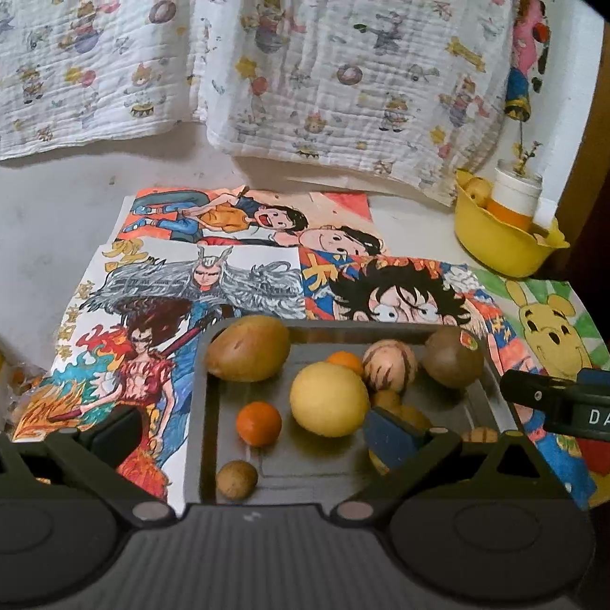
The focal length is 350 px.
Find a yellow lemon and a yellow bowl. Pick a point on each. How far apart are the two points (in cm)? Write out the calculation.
Yellow lemon: at (328, 399), depth ~ 24.4 cm
Yellow bowl: at (499, 240), depth ~ 39.2 cm
Difference across the image ~ 34.2 cm
Depth difference = 39.2 - 24.4 = 14.8 cm
Distance = sqrt(difference across the image**2 + depth difference**2) = sqrt(34.2**2 + 14.8**2) = 37.3 cm
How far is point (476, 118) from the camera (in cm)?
38.3
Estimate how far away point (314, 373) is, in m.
0.253
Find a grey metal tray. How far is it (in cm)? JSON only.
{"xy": [203, 423], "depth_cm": 25.2}
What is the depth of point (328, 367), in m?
0.255
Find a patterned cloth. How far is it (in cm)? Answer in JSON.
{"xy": [203, 71], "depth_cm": 37.0}
